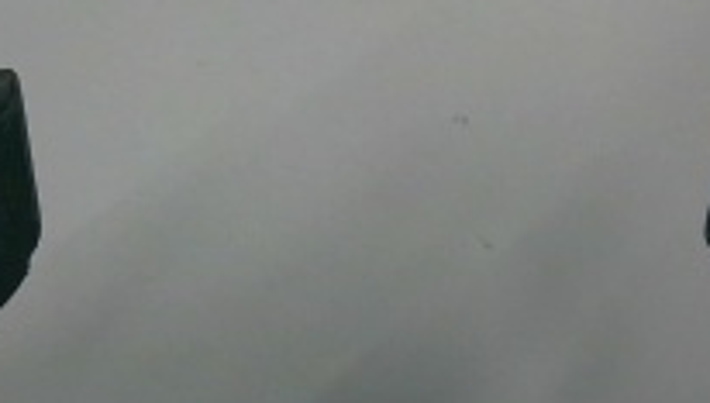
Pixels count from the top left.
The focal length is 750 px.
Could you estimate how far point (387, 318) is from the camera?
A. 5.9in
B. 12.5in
A. 5.9in
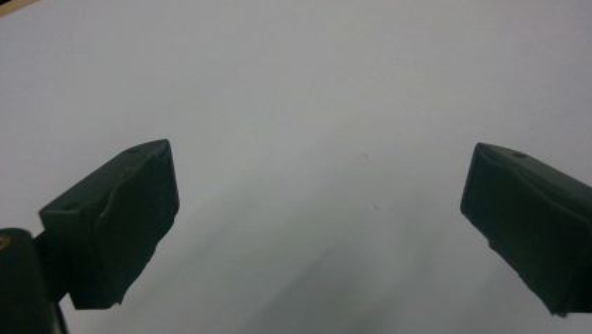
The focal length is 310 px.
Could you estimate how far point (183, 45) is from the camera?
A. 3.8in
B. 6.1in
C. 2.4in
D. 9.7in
D. 9.7in
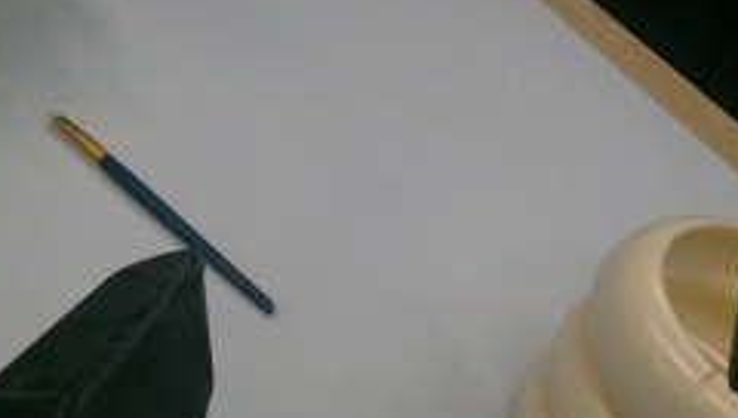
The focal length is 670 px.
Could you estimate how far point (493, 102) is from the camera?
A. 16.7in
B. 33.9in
A. 16.7in
